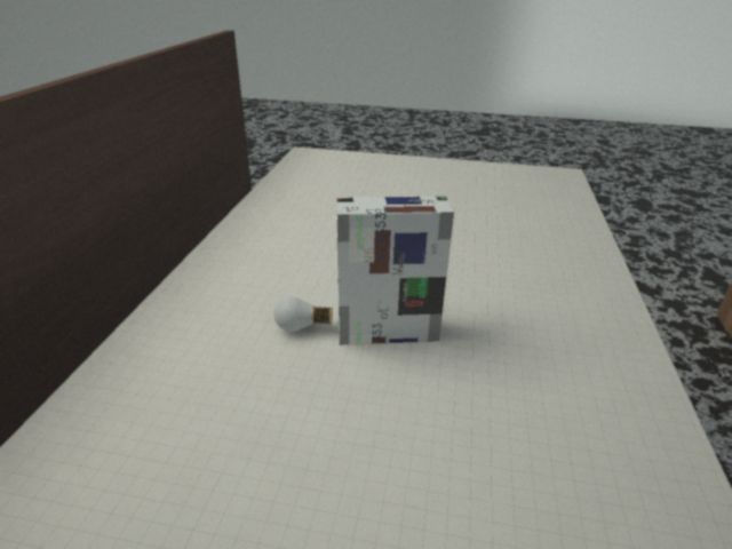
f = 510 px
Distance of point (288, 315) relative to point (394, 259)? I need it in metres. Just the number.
0.165

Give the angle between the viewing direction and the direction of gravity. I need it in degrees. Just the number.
58

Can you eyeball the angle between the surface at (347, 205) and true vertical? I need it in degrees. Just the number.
90

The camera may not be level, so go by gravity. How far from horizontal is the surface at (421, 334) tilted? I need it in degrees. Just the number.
90

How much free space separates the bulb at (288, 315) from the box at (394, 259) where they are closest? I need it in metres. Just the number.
0.007

